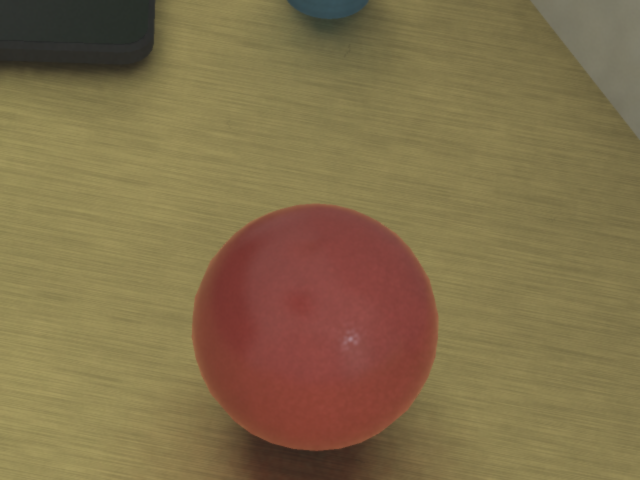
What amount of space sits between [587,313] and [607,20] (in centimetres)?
10.1

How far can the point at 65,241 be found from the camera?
836mm

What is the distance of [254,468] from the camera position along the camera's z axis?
78.2 centimetres

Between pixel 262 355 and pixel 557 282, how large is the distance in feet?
0.414

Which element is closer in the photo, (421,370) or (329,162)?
(421,370)

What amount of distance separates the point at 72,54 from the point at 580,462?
0.211 meters

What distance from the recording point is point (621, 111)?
2.905 feet

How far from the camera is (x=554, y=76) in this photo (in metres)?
0.897

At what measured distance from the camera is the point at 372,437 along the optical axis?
2.600 ft

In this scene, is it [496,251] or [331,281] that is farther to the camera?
[496,251]

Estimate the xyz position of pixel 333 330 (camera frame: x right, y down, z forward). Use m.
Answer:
(0.003, 0.023, 0.741)

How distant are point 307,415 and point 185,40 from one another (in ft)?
0.616

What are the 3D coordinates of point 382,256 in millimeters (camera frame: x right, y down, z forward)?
(16, 4, 753)

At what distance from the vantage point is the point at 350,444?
0.769 m

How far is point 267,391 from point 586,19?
20.2 centimetres

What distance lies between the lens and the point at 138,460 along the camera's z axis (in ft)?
2.565

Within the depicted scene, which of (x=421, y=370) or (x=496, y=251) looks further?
(x=496, y=251)

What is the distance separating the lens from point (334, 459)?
786mm

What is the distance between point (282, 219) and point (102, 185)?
0.108 meters

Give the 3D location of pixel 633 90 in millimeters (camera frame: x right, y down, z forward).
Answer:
(96, -46, 874)

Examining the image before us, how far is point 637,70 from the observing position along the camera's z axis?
868 mm
